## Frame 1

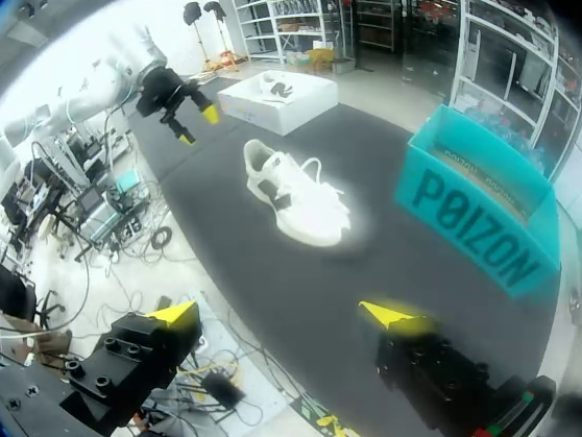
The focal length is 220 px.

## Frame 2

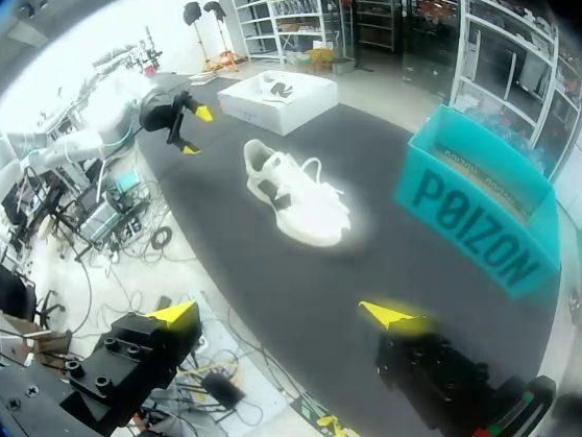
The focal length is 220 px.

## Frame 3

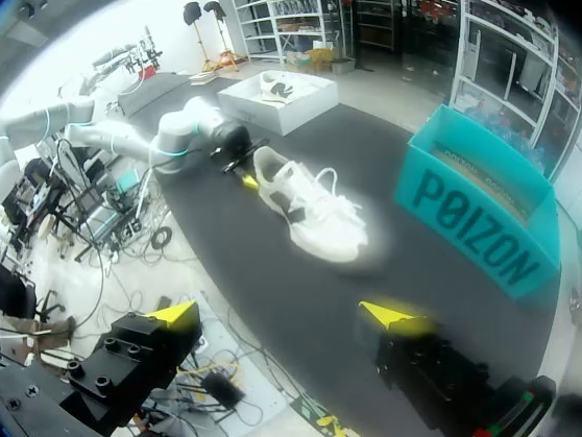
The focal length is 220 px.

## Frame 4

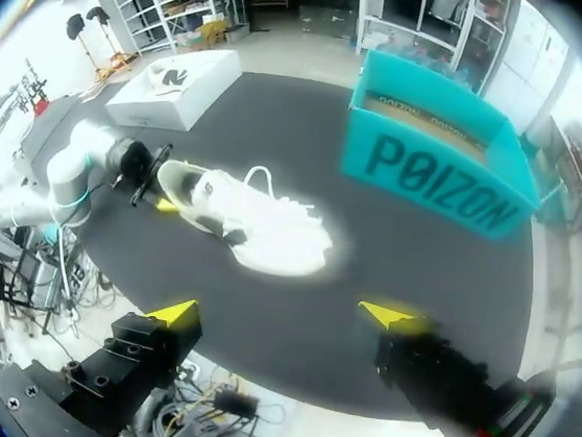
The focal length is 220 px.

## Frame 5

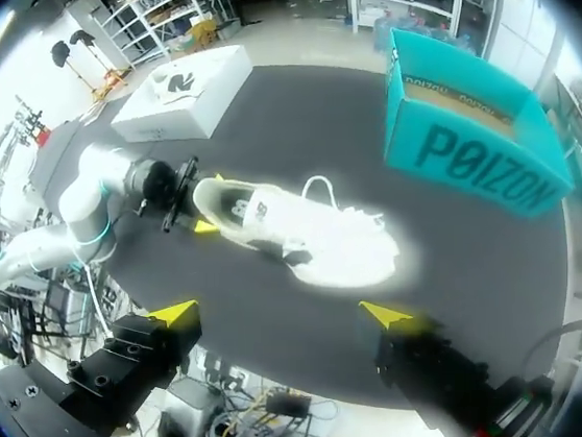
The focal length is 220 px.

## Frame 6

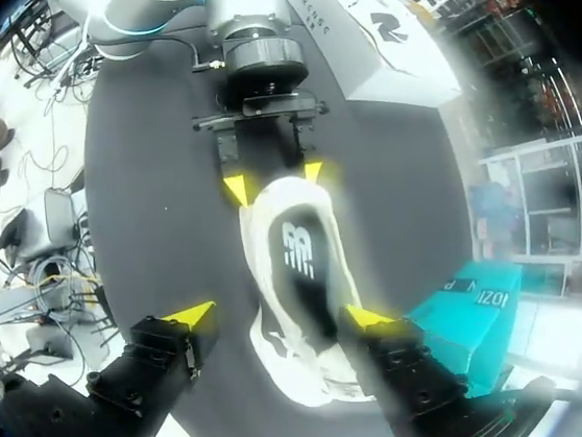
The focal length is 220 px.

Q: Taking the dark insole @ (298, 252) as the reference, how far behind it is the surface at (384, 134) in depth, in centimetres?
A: ~11.5 cm
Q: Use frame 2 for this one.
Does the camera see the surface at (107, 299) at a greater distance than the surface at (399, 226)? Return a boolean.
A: True
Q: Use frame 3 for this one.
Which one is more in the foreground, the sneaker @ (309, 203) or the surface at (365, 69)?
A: The sneaker @ (309, 203)
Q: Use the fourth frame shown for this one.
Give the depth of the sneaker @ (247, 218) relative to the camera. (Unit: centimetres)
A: ~28.7 cm
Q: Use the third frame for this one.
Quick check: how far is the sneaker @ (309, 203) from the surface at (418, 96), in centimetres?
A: ~309.2 cm
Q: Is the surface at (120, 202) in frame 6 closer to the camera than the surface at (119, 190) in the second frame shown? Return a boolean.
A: True
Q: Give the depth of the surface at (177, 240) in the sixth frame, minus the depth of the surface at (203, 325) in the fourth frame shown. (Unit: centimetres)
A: -7.9 cm
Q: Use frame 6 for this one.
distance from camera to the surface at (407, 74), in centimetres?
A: ~24.5 cm
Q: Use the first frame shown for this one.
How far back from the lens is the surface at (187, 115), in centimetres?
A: ~92.1 cm
